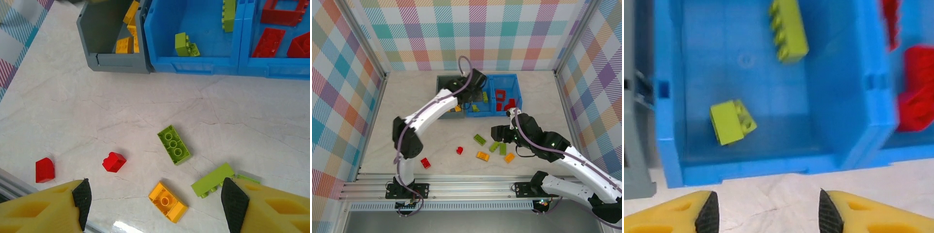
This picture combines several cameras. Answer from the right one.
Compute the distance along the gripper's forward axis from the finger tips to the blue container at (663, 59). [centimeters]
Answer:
11
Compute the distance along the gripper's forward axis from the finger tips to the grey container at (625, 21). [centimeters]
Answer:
11
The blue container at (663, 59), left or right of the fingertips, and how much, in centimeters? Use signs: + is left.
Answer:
+6
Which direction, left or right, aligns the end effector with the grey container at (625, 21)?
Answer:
left
